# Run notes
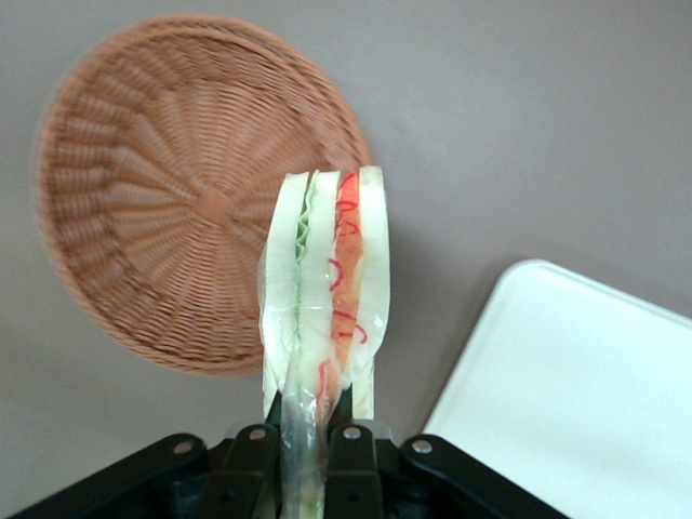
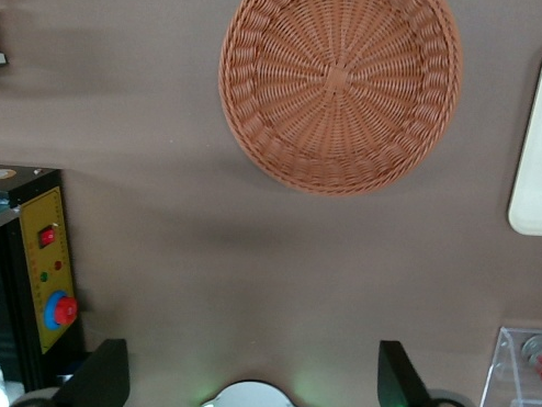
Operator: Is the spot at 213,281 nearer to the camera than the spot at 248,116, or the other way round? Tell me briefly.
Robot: Should be the spot at 248,116.
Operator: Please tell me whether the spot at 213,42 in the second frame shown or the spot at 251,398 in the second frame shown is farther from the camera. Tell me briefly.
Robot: Farther: the spot at 251,398 in the second frame shown
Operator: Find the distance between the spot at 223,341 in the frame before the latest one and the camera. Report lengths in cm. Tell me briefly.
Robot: Looks like 39.3 centimetres.
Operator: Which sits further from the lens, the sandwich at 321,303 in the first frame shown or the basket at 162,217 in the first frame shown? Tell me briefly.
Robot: The basket is deeper.
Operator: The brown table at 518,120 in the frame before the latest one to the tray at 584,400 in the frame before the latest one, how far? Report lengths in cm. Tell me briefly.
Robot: Around 26.9 centimetres.
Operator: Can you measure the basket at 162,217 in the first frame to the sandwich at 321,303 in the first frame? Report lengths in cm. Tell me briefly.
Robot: I get 29.6 centimetres.
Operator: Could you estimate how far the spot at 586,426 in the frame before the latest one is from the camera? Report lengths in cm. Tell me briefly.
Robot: 40.4 centimetres or so.
